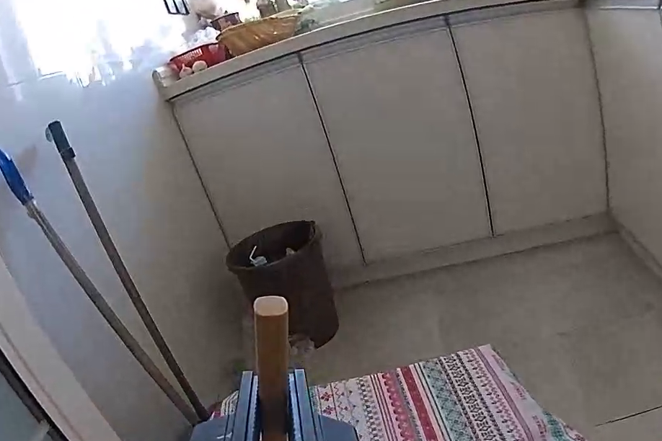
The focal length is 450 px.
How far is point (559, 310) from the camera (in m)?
0.959
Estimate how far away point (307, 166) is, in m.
1.210
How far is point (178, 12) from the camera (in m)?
1.340
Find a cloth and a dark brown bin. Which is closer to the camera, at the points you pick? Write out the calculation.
Cloth: at (456, 424), depth ≈ 51.2 cm
Dark brown bin: at (296, 277), depth ≈ 108.7 cm
Compare the depths: 51.2 < 108.7
Closer: cloth
